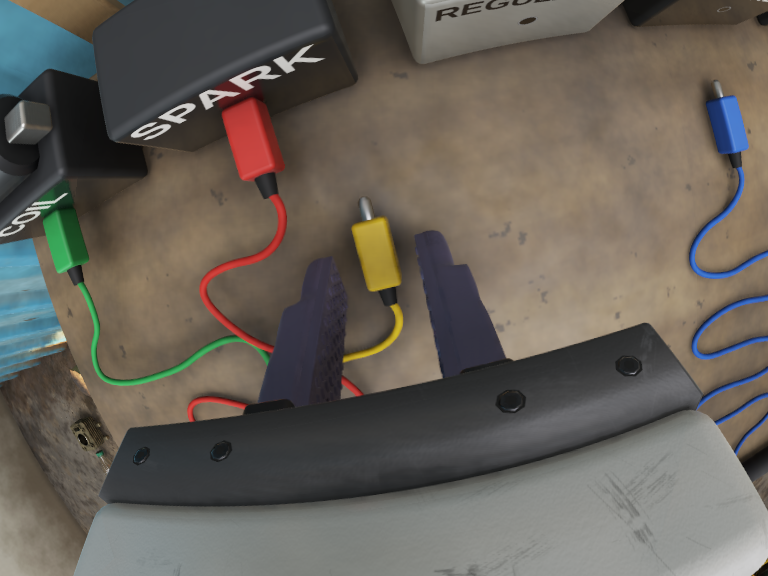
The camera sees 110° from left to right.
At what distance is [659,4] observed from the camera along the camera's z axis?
4.23 inches

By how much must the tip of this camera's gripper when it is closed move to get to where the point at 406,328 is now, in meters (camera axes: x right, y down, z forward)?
(0.012, 0.026, 0.022)

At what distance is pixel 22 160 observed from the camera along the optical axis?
0.320 feet

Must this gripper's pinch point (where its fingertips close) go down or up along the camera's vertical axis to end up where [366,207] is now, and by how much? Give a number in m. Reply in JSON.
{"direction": "up", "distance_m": 0.024}

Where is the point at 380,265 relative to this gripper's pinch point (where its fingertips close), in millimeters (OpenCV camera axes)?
(0, -1, 3)

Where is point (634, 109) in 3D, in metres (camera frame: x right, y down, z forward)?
(0.115, -0.082, 0.145)

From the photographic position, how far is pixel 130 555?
4.5 cm

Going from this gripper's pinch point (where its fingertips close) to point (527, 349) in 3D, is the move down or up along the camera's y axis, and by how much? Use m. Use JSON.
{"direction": "down", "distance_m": 0.036}

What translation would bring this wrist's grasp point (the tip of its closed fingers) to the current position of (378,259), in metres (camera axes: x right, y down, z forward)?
(0.000, -0.003, 0.002)

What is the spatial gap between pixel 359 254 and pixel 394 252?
0.045 feet

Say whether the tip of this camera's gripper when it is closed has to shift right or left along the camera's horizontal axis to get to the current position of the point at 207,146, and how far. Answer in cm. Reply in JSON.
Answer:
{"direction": "left", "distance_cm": 7.9}

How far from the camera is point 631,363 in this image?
0.181 feet

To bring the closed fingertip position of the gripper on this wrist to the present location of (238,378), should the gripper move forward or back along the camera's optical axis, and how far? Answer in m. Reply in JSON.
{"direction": "forward", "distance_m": 0.034}

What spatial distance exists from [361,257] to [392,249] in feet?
0.041

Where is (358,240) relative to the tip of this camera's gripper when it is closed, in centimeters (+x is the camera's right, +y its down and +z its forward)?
(-0.8, -1.0, 0.1)

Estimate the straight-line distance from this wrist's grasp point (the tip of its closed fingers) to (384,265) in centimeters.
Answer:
0.3

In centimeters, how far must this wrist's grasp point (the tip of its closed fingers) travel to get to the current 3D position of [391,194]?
3.2

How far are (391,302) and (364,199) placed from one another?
1.69 inches

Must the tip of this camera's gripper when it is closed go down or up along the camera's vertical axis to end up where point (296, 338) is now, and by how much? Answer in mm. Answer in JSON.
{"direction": "down", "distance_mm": 22}

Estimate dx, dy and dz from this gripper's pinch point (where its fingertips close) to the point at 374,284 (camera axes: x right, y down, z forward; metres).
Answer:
(-0.002, 0.007, 0.004)
